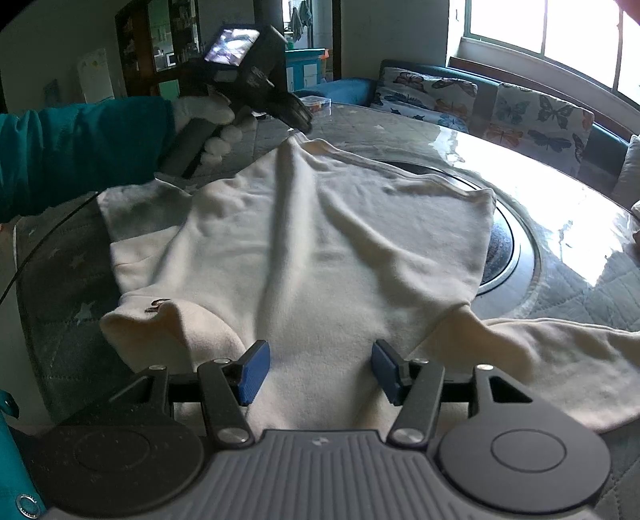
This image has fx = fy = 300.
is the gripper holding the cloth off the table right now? No, the cloth is lying on the table and the jaws aren't gripping it.
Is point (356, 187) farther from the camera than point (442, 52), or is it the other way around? point (442, 52)
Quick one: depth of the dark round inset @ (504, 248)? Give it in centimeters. 24.4 cm
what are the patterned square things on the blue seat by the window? They're cushions with a printed pattern.
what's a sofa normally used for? sitting or lounging
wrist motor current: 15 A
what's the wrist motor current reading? 15 A
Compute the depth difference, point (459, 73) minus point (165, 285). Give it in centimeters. 114.4 cm
